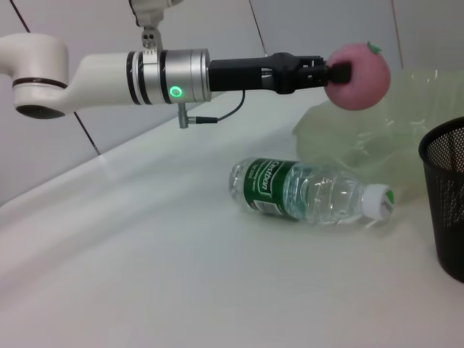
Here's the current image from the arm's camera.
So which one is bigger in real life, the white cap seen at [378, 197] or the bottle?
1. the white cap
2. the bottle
2
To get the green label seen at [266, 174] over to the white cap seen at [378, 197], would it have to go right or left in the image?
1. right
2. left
1
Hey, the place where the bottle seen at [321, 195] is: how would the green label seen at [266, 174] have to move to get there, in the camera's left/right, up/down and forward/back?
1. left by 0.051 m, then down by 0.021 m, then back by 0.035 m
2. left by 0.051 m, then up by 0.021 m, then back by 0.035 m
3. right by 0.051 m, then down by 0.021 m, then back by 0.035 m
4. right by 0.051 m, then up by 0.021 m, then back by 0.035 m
3
